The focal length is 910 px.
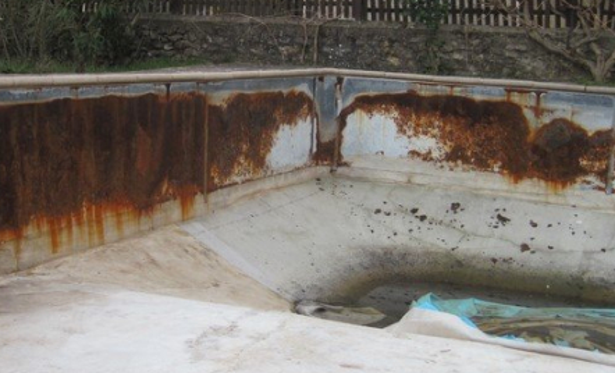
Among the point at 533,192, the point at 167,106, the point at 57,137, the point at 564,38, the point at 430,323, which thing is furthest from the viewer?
the point at 564,38

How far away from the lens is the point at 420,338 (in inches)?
176

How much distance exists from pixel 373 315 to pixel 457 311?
0.74 metres

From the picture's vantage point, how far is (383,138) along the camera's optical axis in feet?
32.0

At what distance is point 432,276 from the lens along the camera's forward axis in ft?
27.6

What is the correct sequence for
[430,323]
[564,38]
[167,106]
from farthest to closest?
[564,38]
[167,106]
[430,323]

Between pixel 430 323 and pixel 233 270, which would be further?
pixel 233 270

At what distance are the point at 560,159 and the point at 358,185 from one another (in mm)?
2054

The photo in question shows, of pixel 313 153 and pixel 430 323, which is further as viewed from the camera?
pixel 313 153

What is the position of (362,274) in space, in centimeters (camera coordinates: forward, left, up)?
(826, -50, -80)

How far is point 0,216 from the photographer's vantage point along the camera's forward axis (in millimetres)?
5424

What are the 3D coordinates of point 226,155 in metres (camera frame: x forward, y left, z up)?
(8.04, 0.72, 0.28)

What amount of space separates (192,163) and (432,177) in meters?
3.06

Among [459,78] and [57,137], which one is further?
[459,78]

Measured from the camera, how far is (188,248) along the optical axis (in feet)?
23.0

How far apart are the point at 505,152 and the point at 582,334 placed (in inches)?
138

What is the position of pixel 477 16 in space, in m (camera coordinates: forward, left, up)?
(12.68, -2.35, 2.36)

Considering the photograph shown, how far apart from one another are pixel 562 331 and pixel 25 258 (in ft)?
11.6

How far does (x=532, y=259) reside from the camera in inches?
334

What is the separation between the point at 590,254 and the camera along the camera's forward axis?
27.6 ft

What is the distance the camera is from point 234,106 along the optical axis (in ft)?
26.4

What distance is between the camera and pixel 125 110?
657 cm

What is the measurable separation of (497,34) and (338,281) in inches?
217
